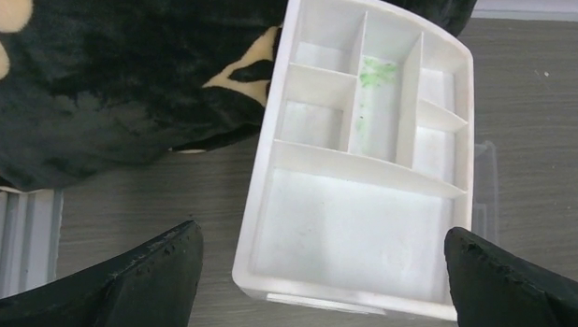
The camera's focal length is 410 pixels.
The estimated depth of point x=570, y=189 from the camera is 56.1 centimetres.
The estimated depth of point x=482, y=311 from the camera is 10.4 centimetres.
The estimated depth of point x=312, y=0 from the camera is 32.6 centimetres.
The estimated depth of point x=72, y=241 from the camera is 49.9 centimetres.
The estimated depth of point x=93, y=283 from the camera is 8.9 centimetres.
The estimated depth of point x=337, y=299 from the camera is 24.5 centimetres.
